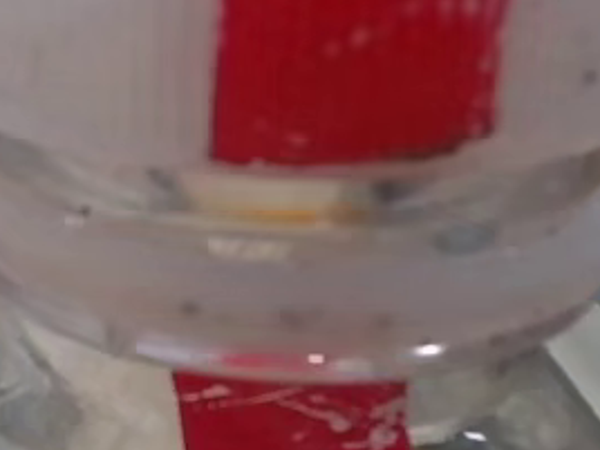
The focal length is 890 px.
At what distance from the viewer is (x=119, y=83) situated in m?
0.061

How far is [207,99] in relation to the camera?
5.7 cm

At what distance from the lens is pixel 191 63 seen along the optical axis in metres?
0.057

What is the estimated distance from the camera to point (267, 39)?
55mm
